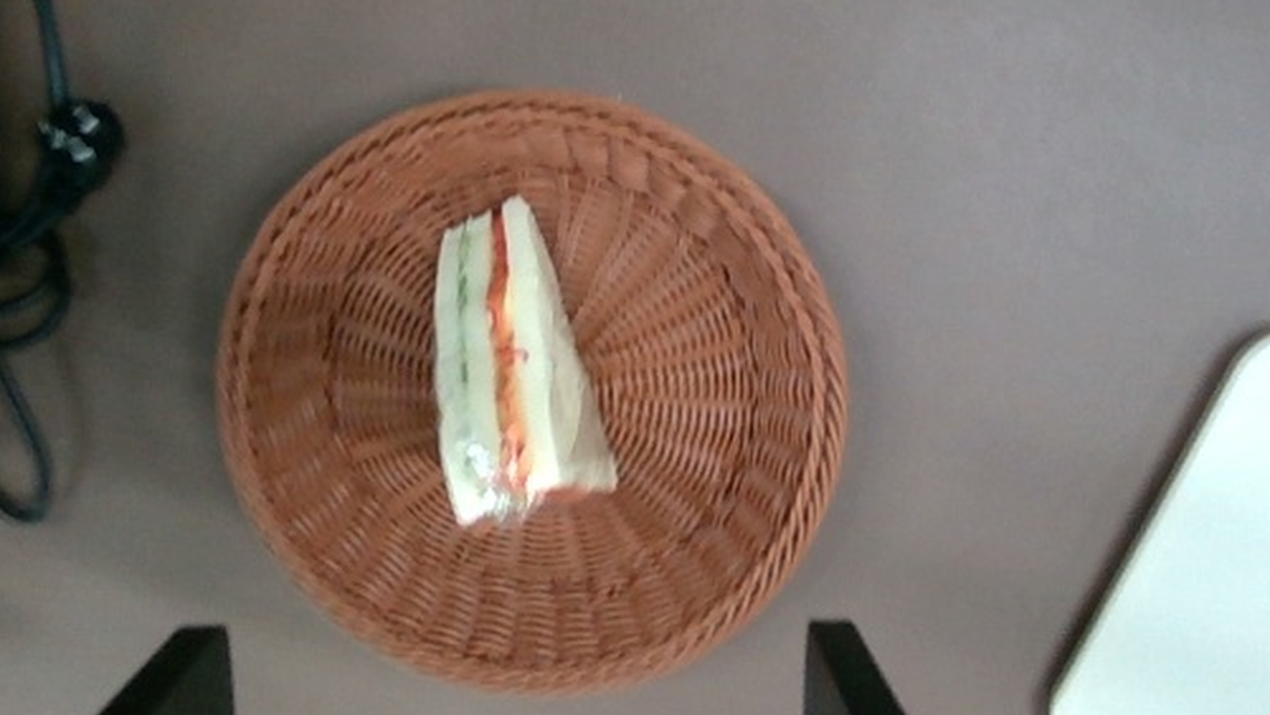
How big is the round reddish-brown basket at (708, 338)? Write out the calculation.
Physical size ≈ 29.5 cm
Opposite edges: (219, 391), (845, 391)
Size in the image = 845 - 219 = 626 px
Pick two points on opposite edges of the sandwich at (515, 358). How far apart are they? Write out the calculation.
Physical size ≈ 6.1 cm
Opposite edges: (438, 382), (571, 341)
Size in the image = √((571 - 438)² + (382 - 341)²) = 139 px
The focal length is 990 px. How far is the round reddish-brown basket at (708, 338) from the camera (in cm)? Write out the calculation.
Distance from the camera = focal length · physical size / size in the image = 990 · 29.5 / 626 = 46.7 cm
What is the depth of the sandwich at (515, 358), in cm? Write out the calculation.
Distance from the camera = focal length · physical size / size in the image = 990 · 6.1 / 139 = 43.4 cm
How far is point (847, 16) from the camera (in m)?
0.47
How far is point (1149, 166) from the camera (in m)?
0.48
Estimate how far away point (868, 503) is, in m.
0.52
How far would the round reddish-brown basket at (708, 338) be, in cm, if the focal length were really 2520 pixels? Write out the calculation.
Distance from the camera = focal length · physical size / size in the image = 2520 · 29.5 / 626 = 118.8 cm
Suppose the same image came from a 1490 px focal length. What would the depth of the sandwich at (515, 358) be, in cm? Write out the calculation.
Distance from the camera = focal length · physical size / size in the image = 1490 · 6.1 / 139 = 65.4 cm
